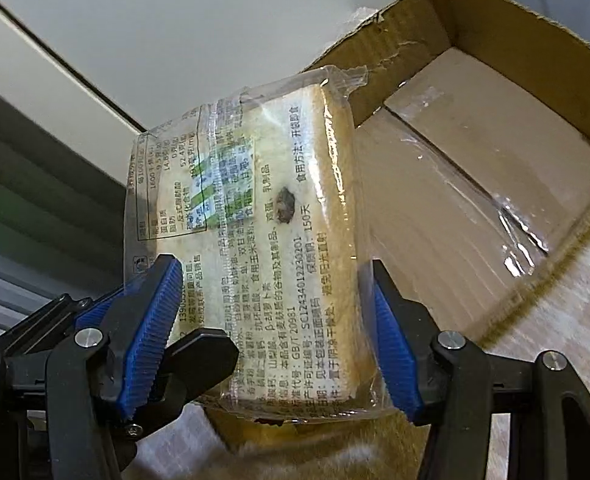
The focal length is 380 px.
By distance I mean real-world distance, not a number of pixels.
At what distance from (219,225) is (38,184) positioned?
32.0 cm

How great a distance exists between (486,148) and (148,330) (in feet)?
0.679

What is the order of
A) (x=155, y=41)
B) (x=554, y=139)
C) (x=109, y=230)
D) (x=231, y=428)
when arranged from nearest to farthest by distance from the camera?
(x=231, y=428)
(x=554, y=139)
(x=155, y=41)
(x=109, y=230)

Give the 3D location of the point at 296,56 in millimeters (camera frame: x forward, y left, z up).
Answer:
(313, -3, 166)

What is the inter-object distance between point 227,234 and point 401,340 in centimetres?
6.7

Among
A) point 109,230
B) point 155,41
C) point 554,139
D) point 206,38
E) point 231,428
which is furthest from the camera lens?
point 109,230

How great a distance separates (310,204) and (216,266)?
39 millimetres

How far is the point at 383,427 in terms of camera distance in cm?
18.1

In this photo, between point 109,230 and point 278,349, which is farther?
point 109,230

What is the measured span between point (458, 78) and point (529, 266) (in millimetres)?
137

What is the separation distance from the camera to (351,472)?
17.7 centimetres

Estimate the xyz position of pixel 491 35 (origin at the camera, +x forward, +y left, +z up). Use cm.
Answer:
(19.5, -13.3, 12.6)

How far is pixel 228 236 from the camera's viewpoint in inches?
4.90

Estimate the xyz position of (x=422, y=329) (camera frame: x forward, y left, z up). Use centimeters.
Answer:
(8.8, -3.1, -2.3)

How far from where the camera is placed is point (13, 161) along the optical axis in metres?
0.295

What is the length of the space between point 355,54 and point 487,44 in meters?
0.096

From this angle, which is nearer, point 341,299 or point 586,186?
point 341,299

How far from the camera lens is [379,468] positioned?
6.76 inches

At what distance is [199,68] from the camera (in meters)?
0.256

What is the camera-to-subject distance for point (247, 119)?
127 millimetres

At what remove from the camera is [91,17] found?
0.179 metres

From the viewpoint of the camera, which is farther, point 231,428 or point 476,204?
point 476,204

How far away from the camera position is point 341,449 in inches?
7.26
